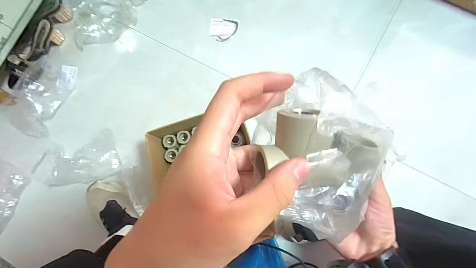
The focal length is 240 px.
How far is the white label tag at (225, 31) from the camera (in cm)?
69.0
